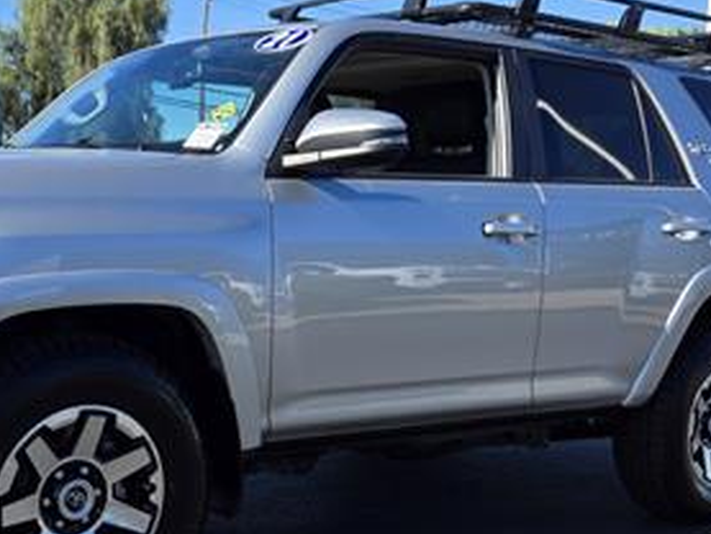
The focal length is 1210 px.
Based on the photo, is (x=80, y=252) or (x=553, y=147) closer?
(x=80, y=252)

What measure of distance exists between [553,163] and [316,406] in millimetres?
1454

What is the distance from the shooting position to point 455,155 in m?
4.66

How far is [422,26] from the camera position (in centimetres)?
442

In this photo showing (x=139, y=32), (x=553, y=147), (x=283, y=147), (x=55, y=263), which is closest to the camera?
(x=55, y=263)

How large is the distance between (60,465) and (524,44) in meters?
2.48

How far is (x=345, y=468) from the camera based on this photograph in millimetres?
6056

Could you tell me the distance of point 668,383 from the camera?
202 inches

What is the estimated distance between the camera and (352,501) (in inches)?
212

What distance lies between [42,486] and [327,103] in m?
1.86

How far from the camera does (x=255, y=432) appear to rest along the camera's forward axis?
12.0ft

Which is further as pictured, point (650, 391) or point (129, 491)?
point (650, 391)

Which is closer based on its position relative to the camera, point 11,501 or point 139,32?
point 11,501

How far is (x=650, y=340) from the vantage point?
496 cm

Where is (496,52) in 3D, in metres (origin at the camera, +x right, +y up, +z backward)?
(0.51, 0.80, -4.62)

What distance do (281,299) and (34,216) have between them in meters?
0.83

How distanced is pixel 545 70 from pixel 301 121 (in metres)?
1.30

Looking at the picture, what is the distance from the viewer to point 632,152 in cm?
507

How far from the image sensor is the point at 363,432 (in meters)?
4.02

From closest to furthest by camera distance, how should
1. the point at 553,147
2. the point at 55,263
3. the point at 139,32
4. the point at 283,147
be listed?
the point at 55,263
the point at 283,147
the point at 553,147
the point at 139,32

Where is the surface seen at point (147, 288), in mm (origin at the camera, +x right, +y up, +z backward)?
(-580, -60, -3335)

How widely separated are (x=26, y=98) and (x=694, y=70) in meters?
44.0

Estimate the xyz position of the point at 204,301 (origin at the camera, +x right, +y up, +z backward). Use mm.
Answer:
(-436, -99, -3454)
